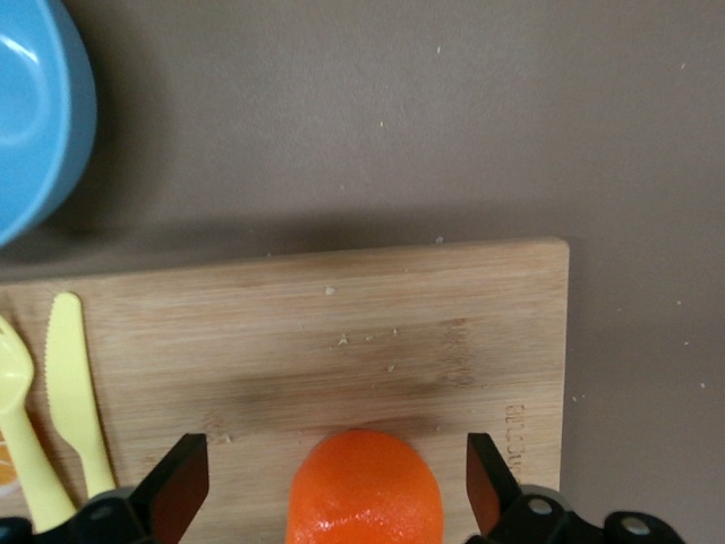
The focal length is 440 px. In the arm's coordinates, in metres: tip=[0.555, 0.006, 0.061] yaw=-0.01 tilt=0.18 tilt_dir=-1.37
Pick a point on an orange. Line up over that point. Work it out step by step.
Orange: at (364, 487)
Going straight down, the gripper lands at: (340, 375)
Gap right in the picture ~ 0.010 m
Gap up in the picture ~ -0.031 m
Picture right, in the arm's axes = (cos(yaw), sin(yaw)) = (cos(-0.01), sin(-0.01)) = (1.000, -0.010)
Picture up, in the arm's axes = (-sin(yaw), cos(yaw)) = (0.010, 1.000)
Move = gap right * picture right + gap up * picture up = 0.010 * (1.000, -0.010) + (-0.031) * (0.010, 1.000) = (0.010, -0.031) m
New position = tip + move = (0.555, 0.006) + (0.010, -0.031) = (0.565, -0.025) m
Distance to move = sqrt(0.010**2 + (-0.031)**2) = 0.033 m
Lined up before the move (within 0.02 m)? 0.033 >= 0.02, so no
